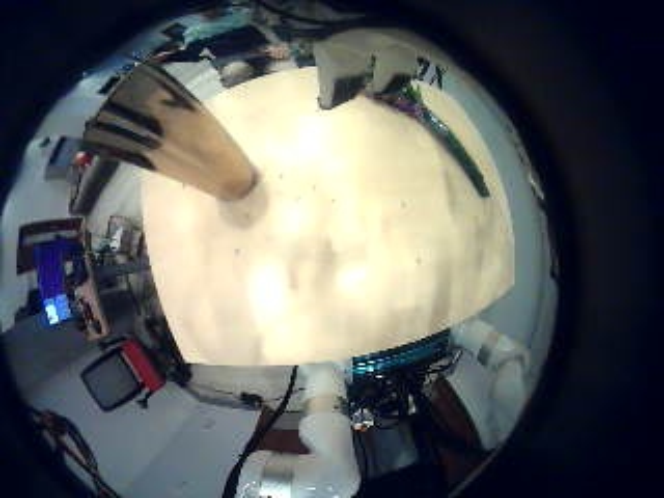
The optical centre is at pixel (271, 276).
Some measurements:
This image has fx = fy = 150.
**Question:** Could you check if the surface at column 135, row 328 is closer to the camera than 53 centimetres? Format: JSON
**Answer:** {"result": false}

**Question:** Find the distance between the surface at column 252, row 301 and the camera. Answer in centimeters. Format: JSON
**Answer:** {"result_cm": 32.6}

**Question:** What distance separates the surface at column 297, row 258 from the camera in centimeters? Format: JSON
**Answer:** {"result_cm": 28.9}

